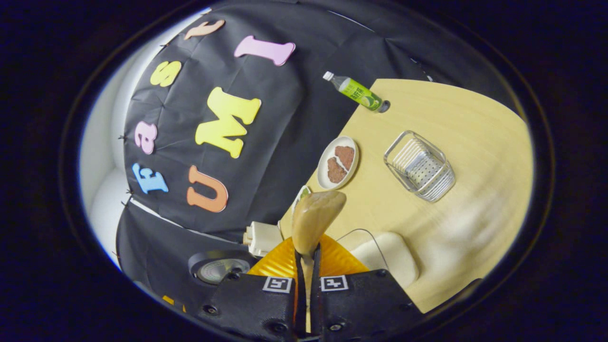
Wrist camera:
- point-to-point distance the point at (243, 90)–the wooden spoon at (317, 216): 740 mm
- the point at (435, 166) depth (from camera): 197 mm
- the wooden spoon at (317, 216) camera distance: 91 mm
